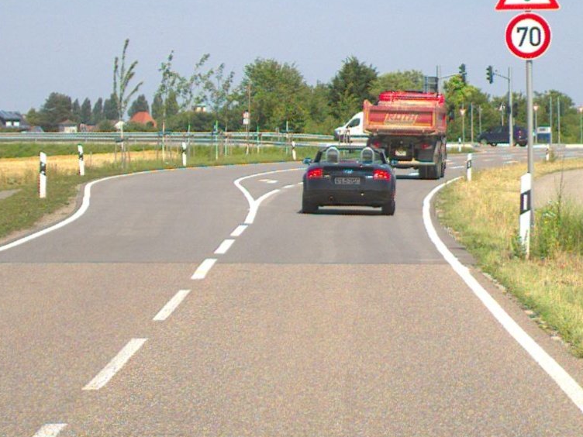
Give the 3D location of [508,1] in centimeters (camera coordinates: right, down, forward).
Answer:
(273, -271, 3334)

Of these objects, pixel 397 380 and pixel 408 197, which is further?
pixel 408 197

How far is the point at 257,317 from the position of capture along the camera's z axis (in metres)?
21.5

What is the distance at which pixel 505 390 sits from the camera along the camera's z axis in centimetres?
1542

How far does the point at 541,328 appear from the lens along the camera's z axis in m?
20.3

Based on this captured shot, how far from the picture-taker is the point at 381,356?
57.8 ft

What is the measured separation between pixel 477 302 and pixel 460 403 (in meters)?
8.63

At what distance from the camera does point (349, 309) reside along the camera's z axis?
22.5 meters

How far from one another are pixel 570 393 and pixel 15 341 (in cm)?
518

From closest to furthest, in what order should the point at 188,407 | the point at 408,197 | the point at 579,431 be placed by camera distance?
1. the point at 579,431
2. the point at 188,407
3. the point at 408,197

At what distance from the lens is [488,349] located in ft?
60.4

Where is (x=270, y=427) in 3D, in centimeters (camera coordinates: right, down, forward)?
(-11, 106, 1361)

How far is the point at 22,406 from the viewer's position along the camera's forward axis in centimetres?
1471

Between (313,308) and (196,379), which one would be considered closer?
(196,379)

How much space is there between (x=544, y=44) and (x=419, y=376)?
17.4 metres

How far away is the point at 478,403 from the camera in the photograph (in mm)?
14816

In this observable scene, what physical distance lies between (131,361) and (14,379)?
1330mm

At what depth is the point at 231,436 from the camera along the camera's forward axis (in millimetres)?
13200

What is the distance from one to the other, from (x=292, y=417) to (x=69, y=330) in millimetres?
5949

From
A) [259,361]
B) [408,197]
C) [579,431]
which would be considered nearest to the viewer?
[579,431]

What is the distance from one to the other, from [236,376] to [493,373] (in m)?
1.60

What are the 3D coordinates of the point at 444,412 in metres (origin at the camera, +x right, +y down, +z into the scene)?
(0.83, 1.04, 14.31)

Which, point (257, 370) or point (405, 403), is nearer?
point (405, 403)
